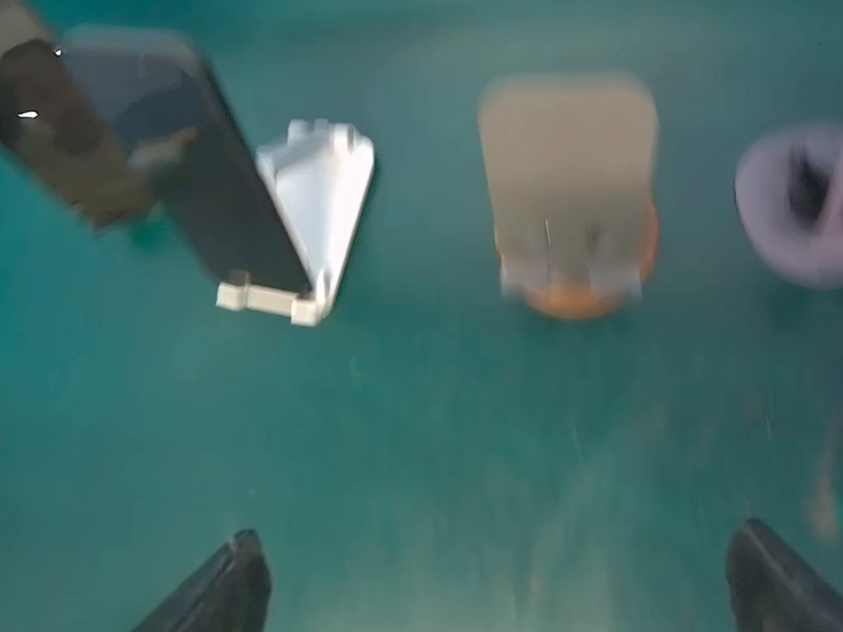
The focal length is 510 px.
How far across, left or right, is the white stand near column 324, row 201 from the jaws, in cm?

left 10.2

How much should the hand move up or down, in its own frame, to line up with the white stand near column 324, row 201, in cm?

down 2.6

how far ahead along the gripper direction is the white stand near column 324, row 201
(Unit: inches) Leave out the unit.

9.8

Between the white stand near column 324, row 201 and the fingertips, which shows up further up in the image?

the white stand near column 324, row 201

